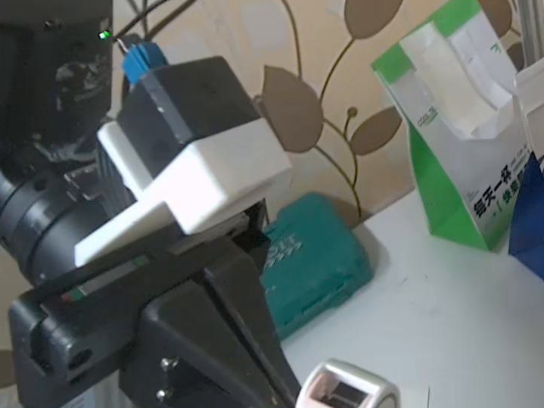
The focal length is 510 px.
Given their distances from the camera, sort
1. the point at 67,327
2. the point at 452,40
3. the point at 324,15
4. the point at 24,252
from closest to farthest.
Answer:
the point at 67,327
the point at 24,252
the point at 452,40
the point at 324,15

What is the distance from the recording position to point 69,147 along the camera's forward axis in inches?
11.66

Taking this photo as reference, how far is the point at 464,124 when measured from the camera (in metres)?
0.589

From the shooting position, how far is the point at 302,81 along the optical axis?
0.754 metres

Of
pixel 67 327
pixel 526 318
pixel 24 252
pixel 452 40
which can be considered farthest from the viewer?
pixel 452 40

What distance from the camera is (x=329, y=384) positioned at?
0.641 ft

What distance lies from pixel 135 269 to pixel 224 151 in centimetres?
7.8

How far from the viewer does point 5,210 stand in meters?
0.293

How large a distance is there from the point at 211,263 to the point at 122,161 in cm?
5.9

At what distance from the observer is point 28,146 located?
29.3cm

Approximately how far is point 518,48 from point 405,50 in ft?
1.209

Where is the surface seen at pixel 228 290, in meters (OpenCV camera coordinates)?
(-0.015, 0.035, 0.247)

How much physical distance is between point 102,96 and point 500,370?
0.454 m

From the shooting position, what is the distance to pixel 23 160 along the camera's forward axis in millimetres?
294

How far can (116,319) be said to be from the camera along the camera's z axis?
9.22 inches

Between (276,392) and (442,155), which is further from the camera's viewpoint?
(442,155)

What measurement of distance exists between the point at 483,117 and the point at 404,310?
25.4cm

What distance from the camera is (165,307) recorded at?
23.6 cm

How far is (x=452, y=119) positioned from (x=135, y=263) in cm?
44.8

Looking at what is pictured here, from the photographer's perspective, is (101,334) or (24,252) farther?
(24,252)

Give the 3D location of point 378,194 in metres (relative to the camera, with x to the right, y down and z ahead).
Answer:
(0.181, -0.015, 0.860)

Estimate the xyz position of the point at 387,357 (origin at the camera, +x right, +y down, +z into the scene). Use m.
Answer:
(0.138, 0.172, 0.611)

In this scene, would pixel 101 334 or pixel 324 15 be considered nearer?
pixel 101 334
